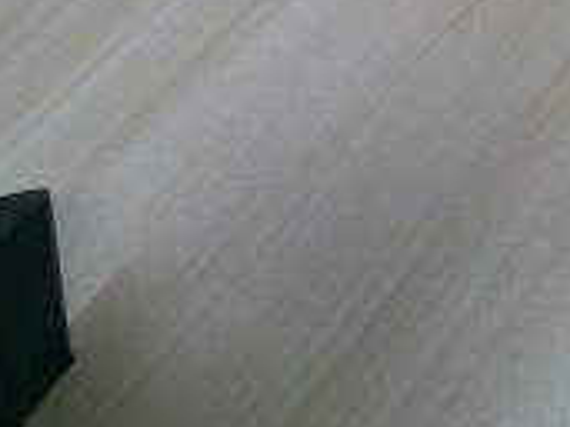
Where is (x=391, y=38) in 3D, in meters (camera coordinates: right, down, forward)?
(0.018, -0.029, 0.116)

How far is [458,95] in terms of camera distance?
0.111 meters

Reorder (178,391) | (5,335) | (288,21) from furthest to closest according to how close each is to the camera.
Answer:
(288,21), (178,391), (5,335)

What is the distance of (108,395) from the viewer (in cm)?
9.7

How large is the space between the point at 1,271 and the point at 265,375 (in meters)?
0.037

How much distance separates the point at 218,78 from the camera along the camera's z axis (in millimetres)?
116

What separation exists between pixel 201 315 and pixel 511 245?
44 millimetres

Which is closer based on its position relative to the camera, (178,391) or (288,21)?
(178,391)

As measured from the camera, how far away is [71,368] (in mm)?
99

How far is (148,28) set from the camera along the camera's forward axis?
12.1 centimetres

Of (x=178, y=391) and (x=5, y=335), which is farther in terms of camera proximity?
(x=178, y=391)

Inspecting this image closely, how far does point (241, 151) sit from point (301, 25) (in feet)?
0.084

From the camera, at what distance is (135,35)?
12.1cm

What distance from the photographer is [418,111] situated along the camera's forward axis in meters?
0.111

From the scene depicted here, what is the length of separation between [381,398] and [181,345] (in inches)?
1.08

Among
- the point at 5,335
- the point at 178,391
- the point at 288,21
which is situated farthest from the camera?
the point at 288,21

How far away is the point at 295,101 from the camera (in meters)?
0.113

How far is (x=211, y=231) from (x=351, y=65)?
3.5cm

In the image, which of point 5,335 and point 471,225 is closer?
point 5,335

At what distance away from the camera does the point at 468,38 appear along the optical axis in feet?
0.378

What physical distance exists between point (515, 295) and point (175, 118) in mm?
57

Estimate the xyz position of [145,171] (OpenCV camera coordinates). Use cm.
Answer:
(-2.1, -0.6, 11.0)

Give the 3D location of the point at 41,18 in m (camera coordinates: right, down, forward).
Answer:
(-0.041, -0.033, 0.123)
